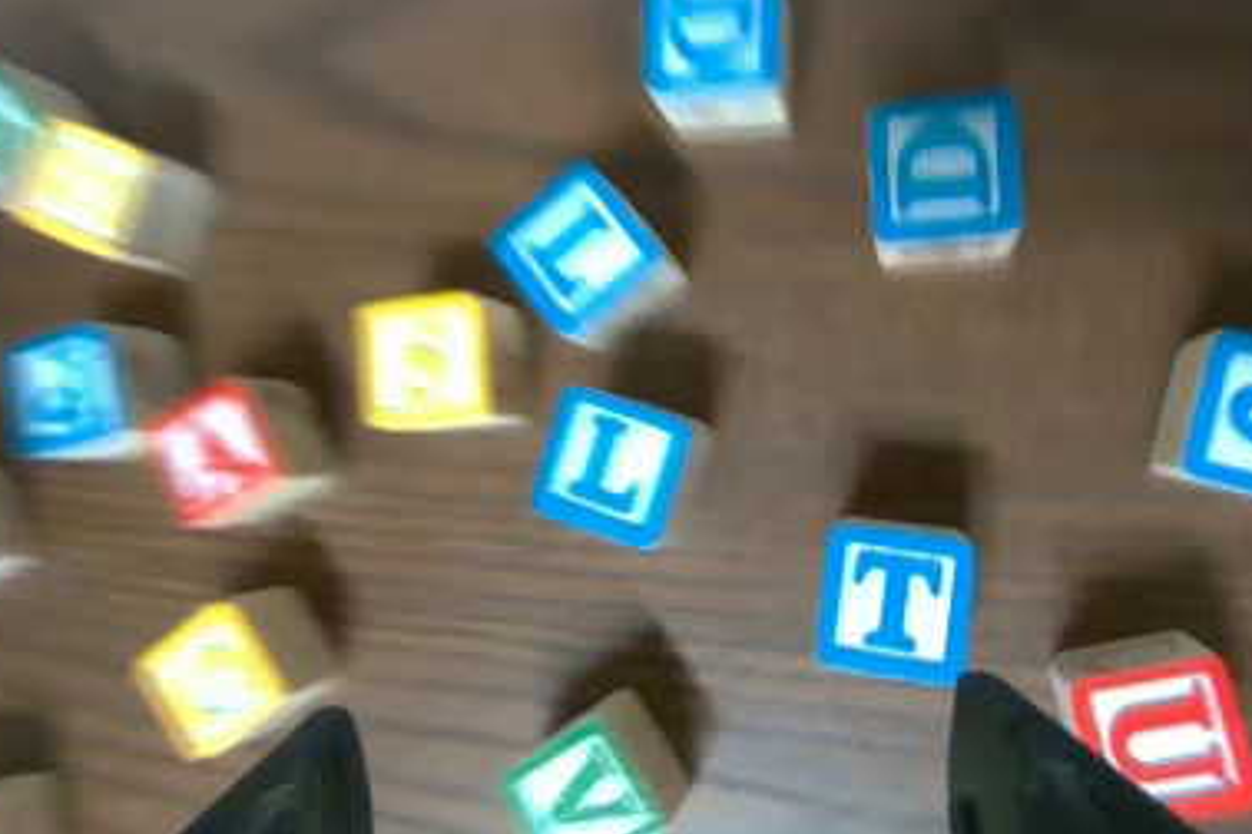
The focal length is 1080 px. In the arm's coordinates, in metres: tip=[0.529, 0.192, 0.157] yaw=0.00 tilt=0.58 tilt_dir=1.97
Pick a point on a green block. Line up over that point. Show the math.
Green block: at (591, 815)
Spot straight below the gripper: (807, 610)
Offset right in the picture ≈ -0.046 m
Offset up in the picture ≈ -0.043 m
Picture right, in the arm's axes = (cos(yaw), sin(yaw)) = (cos(0.00), sin(0.00)) = (1.000, 0.000)
Picture up, in the arm's axes = (-sin(yaw), cos(yaw)) = (0.000, 1.000)
Move = offset right * picture right + offset up * picture up = -0.046 * (1.000, 0.000) + (-0.043) * (0.000, 1.000) = (-0.046, -0.043) m
New position = tip + move = (0.529, 0.192) + (-0.046, -0.043) = (0.483, 0.149) m
Length of the move = sqrt((-0.046)^2 + (-0.043)^2) = 0.063 m
Lined up to begin with (within 0.02 m)? 0.063 >= 0.02, so no
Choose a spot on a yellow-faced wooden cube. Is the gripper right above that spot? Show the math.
Yellow-faced wooden cube: at (435, 339)
Spot straight below the gripper: (807, 610)
Offset right in the picture ≈ -0.083 m
Offset up in the picture ≈ 0.065 m
Picture right, in the arm's axes = (cos(yaw), sin(yaw)) = (cos(0.00), sin(0.00)) = (1.000, 0.000)
Picture up, in the arm's axes = (-sin(yaw), cos(yaw)) = (0.000, 1.000)
Move = offset right * picture right + offset up * picture up = -0.083 * (1.000, 0.000) + 0.065 * (0.000, 1.000) = (-0.083, 0.065) m
New position = tip + move = (0.529, 0.192) + (-0.083, 0.065) = (0.446, 0.257) m
Length of the move = sqrt((-0.083)^2 + 0.065^2) = 0.105 m
Lined up (within 0.02 m)? 0.105 >= 0.02, so no
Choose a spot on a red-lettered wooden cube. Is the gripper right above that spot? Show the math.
Red-lettered wooden cube: at (236, 438)
Spot straight below the gripper: (807, 610)
Offset right in the picture ≈ -0.137 m
Offset up in the picture ≈ 0.042 m
Picture right, in the arm's axes = (cos(yaw), sin(yaw)) = (cos(0.00), sin(0.00)) = (1.000, 0.000)
Picture up, in the arm's axes = (-sin(yaw), cos(yaw)) = (0.000, 1.000)
Move = offset right * picture right + offset up * picture up = -0.137 * (1.000, 0.000) + 0.042 * (0.000, 1.000) = (-0.137, 0.042) m
New position = tip + move = (0.529, 0.192) + (-0.137, 0.042) = (0.392, 0.234) m
Length of the move = sqrt((-0.137)^2 + 0.042^2) = 0.143 m
Lined up (within 0.02 m)? 0.143 >= 0.02, so no
